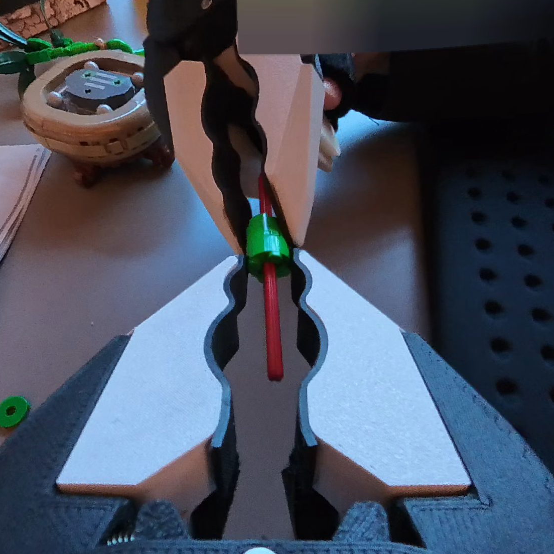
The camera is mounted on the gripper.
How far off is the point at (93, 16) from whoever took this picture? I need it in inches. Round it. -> 18 in
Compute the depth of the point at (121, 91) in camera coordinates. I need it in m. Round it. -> 0.27 m
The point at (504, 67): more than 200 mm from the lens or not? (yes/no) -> yes
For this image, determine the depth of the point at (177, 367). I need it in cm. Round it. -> 9 cm
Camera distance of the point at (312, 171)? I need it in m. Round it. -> 0.15 m
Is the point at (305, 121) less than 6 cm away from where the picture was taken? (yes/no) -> no
